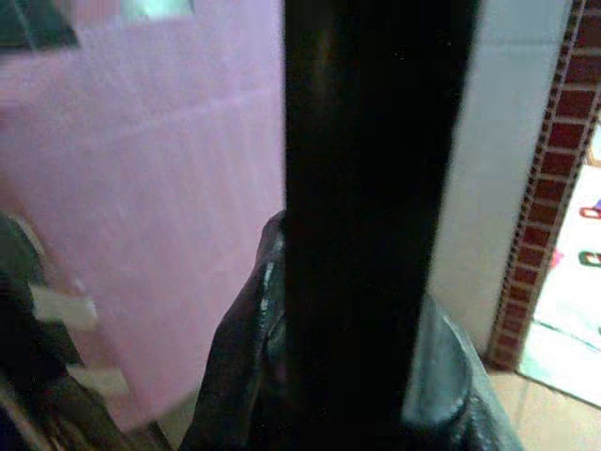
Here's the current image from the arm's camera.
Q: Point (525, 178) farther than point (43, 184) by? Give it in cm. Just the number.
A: 38.2
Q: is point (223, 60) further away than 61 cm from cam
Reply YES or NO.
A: NO
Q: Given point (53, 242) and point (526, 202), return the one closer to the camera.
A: point (53, 242)
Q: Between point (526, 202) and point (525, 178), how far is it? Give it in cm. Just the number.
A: 4.7
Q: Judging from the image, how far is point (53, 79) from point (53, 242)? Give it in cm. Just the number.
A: 11.9
